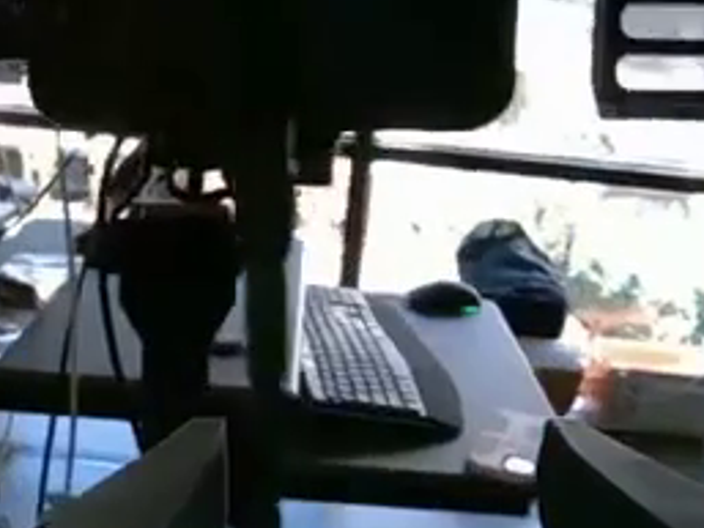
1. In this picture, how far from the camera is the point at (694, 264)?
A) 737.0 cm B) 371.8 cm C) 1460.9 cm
B)
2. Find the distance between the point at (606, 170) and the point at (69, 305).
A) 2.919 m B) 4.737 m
A)
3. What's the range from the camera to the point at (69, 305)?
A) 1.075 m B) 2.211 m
A)
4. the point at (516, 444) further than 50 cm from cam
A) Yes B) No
A)
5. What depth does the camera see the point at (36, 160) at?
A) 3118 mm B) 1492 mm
A)
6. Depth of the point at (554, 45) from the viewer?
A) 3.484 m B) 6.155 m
A)
